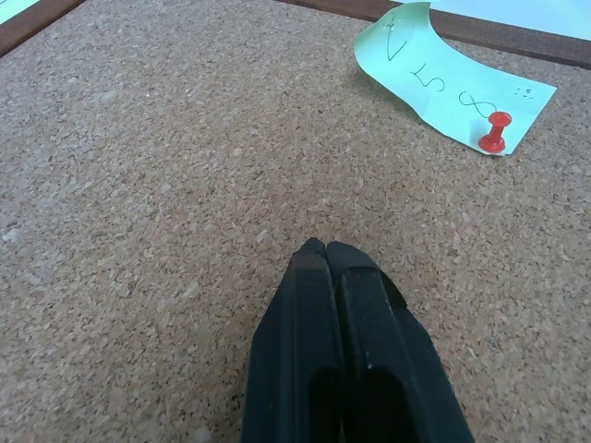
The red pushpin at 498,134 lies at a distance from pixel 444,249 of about 4.8 centimeters.
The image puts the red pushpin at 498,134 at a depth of 12.3 centimeters.
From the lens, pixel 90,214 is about 11.4 centimeters away.
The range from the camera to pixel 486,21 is 16.8 centimeters.
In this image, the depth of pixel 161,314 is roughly 9.7 centimeters.
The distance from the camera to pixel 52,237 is 11.0 centimeters.
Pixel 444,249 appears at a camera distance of 10.7 centimeters.
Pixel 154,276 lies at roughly 10.3 centimeters from the camera.
